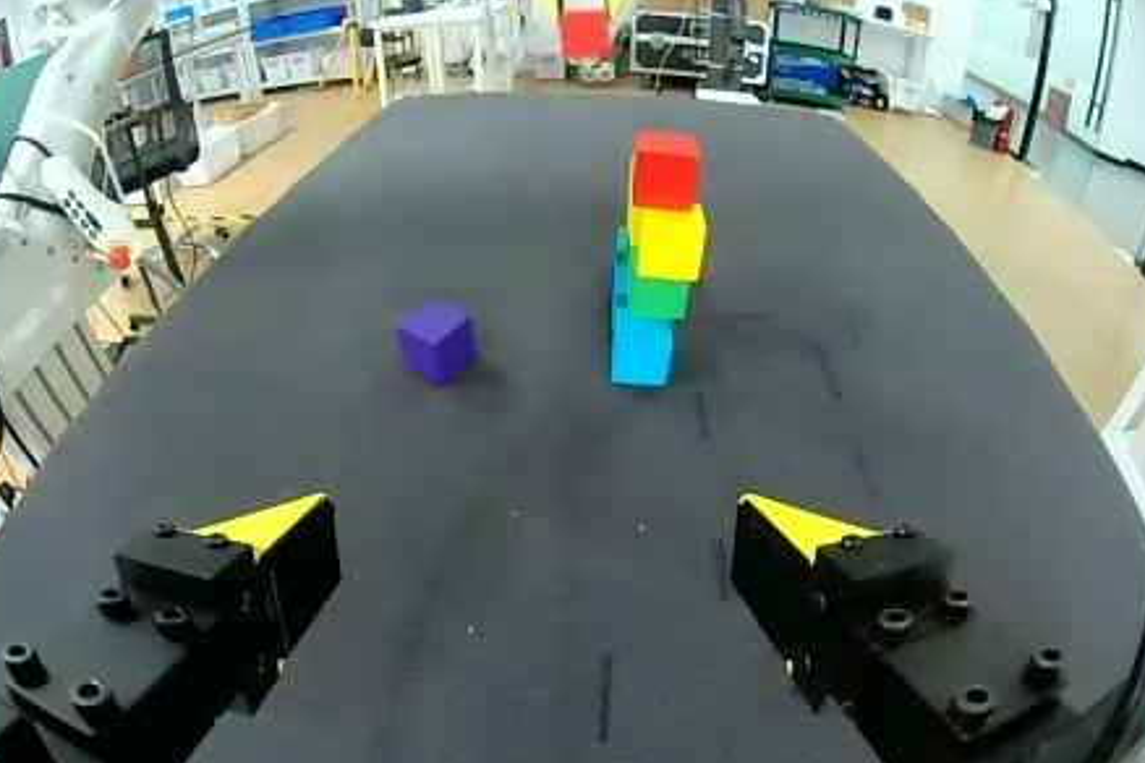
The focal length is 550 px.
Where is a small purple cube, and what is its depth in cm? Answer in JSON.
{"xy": [437, 335], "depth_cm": 28.2}
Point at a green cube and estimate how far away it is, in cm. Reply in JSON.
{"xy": [662, 301], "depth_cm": 27.3}
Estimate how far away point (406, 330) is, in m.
0.286
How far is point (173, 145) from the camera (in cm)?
154.5
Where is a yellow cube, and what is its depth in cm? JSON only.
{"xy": [675, 236], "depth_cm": 25.6}
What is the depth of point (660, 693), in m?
0.162
